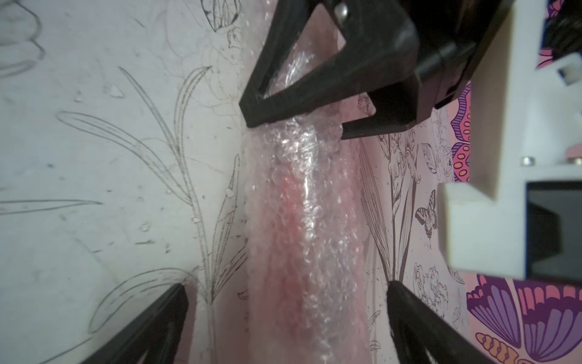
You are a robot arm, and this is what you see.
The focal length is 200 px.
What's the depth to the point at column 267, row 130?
around 105 millimeters

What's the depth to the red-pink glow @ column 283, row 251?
around 102 millimeters

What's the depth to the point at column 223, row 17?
around 142 millimeters

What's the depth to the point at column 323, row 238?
around 101 millimeters

